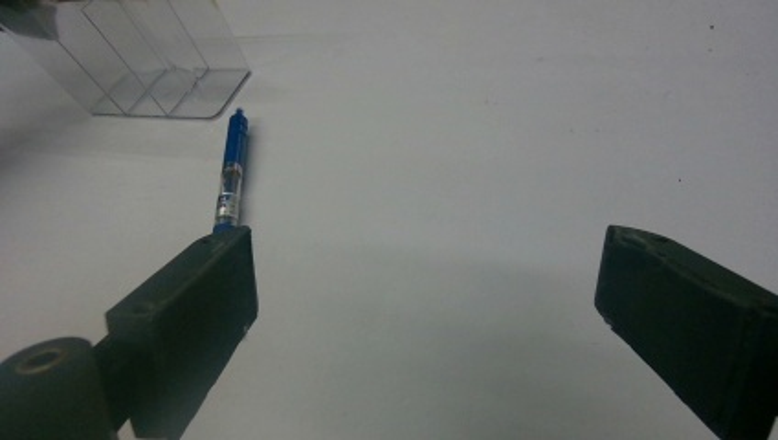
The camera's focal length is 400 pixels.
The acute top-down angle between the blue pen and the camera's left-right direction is 83°.
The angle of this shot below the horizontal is 52°.
